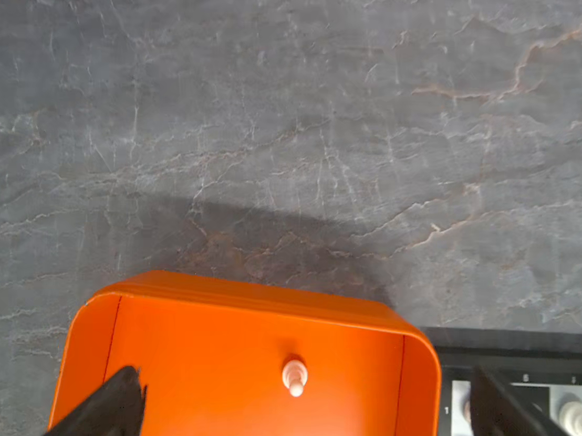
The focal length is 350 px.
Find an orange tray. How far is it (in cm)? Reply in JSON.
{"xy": [211, 336], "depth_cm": 22.1}
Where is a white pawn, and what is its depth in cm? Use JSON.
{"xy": [579, 423], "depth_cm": 21.1}
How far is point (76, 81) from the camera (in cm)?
23.3
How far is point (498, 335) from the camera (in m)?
0.239
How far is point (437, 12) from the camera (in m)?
0.259
